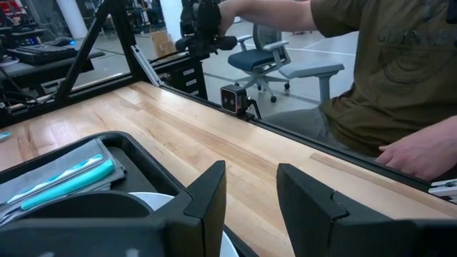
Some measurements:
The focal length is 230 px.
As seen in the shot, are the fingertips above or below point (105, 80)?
below
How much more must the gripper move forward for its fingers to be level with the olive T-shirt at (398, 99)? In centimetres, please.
30.2 cm
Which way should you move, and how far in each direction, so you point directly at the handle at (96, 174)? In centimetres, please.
18.6 cm left / 10.0 cm down
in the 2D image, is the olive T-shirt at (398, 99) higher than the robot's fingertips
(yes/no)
yes
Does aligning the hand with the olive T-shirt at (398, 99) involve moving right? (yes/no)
yes
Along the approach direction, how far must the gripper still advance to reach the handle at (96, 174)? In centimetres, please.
16.4 cm
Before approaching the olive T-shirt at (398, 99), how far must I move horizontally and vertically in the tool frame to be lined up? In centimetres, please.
28.5 cm right / 3.1 cm down
